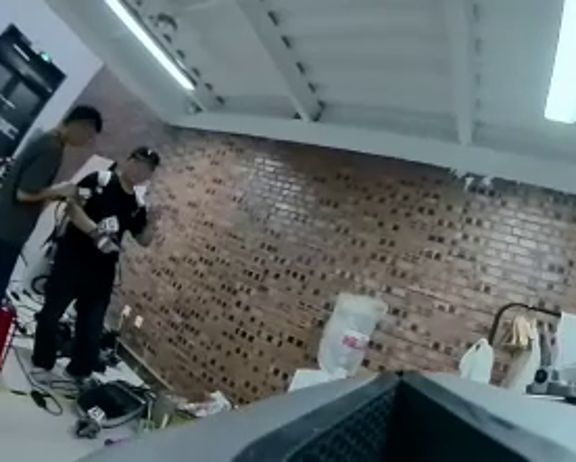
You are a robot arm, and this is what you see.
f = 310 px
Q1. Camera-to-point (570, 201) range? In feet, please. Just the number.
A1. 5.0

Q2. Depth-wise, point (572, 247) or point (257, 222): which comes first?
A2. point (572, 247)

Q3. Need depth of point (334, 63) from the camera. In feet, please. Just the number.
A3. 7.9

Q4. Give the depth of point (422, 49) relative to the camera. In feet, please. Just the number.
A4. 5.9

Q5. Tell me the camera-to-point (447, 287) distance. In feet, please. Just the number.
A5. 5.9

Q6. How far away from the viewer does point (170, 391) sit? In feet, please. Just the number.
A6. 8.4

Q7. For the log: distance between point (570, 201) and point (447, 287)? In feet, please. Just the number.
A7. 3.5

